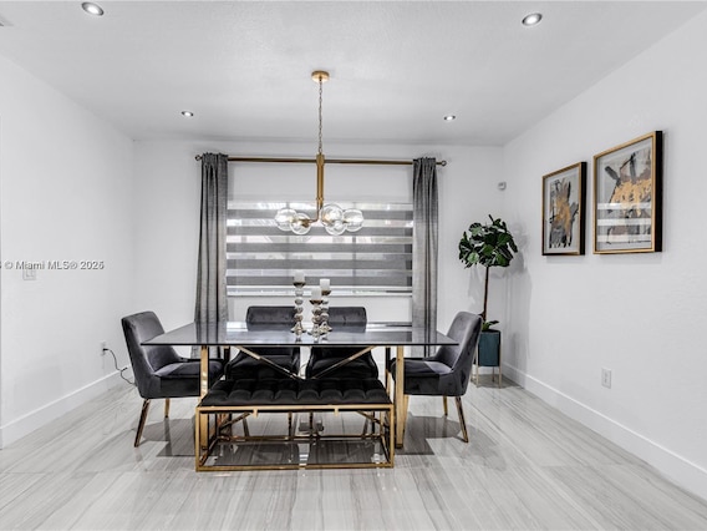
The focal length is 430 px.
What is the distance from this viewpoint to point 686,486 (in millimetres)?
2470

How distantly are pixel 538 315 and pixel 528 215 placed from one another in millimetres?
1047

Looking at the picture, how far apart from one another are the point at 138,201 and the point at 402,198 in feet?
9.88

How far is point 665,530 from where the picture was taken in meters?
2.06

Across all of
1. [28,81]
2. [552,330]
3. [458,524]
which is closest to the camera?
[458,524]

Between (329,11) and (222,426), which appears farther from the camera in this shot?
(222,426)

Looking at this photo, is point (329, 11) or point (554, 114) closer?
point (329, 11)

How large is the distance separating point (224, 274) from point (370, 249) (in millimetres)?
1672

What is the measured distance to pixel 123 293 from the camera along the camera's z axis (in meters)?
4.59

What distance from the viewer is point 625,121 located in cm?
305

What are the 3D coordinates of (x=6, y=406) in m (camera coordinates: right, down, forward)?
(-2.38, 0.97, 2.91)

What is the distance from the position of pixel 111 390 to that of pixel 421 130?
4059 millimetres

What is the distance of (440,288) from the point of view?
16.6 feet

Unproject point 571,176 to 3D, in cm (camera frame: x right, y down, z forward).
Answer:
(182, -74, 367)

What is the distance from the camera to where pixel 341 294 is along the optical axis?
197 inches

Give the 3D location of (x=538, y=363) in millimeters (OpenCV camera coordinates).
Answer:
(1773, 939, 4208)

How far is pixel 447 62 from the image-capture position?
9.81 ft

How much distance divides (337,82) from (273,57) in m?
0.57

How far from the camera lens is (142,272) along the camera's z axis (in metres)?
4.85

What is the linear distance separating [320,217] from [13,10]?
2.19m

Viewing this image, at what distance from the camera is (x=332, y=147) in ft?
16.3

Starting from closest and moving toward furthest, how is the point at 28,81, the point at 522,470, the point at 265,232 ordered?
1. the point at 522,470
2. the point at 28,81
3. the point at 265,232

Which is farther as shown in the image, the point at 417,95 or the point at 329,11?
the point at 417,95
